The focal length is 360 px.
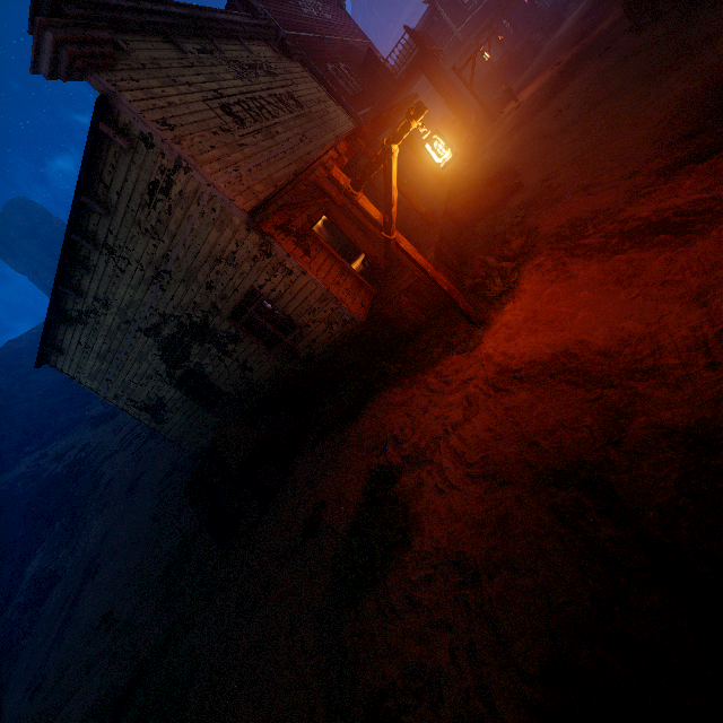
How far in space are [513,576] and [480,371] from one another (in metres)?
2.85

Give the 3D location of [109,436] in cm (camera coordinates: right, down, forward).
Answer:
(-1888, 562, 2703)

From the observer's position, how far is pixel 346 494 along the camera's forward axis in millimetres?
5910

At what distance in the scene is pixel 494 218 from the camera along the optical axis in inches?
347

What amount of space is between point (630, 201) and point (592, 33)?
1599cm

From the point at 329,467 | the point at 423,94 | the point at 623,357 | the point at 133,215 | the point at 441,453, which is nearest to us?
the point at 623,357

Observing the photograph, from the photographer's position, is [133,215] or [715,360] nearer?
[715,360]

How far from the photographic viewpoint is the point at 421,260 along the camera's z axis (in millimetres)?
5652

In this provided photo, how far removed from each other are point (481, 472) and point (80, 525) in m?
27.6

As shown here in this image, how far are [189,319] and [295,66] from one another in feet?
34.3

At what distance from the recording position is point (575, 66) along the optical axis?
44.2 feet

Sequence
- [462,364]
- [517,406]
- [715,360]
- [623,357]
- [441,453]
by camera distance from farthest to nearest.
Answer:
[462,364] > [441,453] > [517,406] > [623,357] > [715,360]

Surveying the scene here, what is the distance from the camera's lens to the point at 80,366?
1205 centimetres

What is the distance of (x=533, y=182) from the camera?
8.78 metres

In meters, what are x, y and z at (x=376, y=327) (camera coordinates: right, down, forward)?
(0.34, -0.78, 8.14)

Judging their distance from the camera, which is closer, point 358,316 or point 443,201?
point 358,316

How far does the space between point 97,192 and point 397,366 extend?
24.1 ft

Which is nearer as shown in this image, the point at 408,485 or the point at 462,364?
the point at 408,485

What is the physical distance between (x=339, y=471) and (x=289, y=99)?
1142 cm

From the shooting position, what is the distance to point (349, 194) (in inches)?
206

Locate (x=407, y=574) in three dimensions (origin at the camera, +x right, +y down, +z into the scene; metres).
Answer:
(0.49, 2.28, 3.88)

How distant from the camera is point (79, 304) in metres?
10.1

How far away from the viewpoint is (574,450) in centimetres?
333
